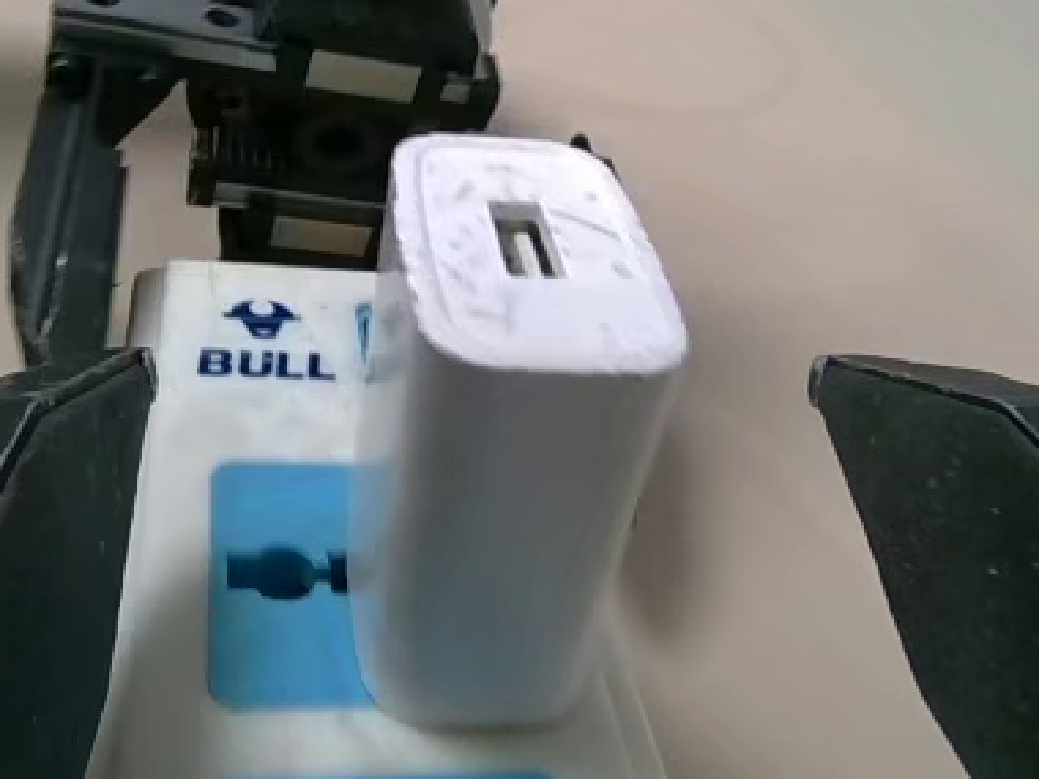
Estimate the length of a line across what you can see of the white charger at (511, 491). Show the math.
Real size ≈ 6.2 cm
Endpoints: (486, 722), (550, 143)
Size in the image = √((550 − 486)² + (722 − 143)²) = 583 px
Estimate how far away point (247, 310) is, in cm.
16.8
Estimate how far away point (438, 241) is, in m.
0.11
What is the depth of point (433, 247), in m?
0.11
